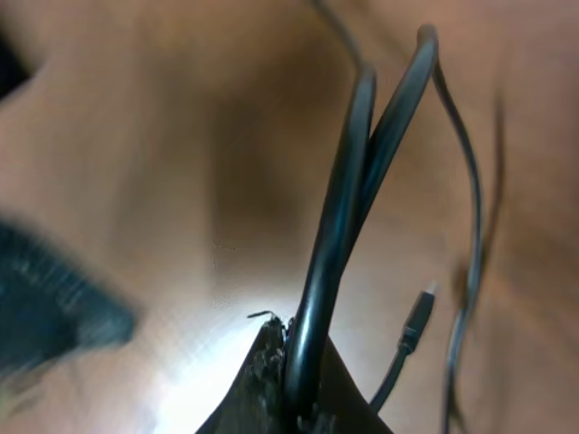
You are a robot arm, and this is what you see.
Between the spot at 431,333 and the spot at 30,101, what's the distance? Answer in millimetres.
416 millimeters

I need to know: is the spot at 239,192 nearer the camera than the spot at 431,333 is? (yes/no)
no

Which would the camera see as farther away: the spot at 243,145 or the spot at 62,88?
the spot at 62,88

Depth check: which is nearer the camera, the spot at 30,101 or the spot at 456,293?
the spot at 456,293

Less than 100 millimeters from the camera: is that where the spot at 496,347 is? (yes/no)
no

